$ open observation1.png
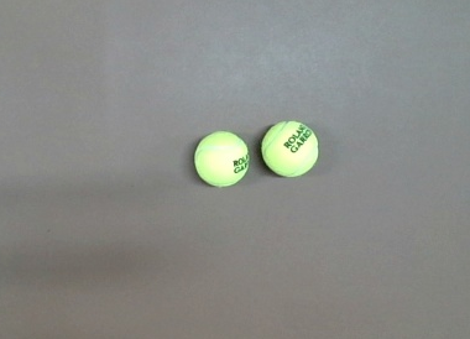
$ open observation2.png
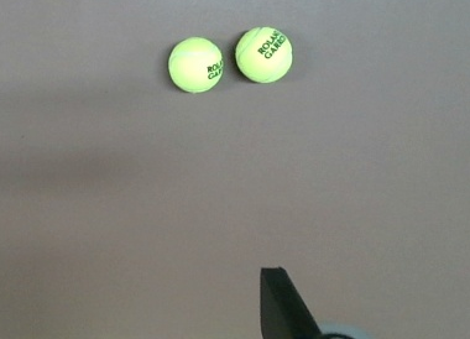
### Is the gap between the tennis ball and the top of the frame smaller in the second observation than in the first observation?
yes

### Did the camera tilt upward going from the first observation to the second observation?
no

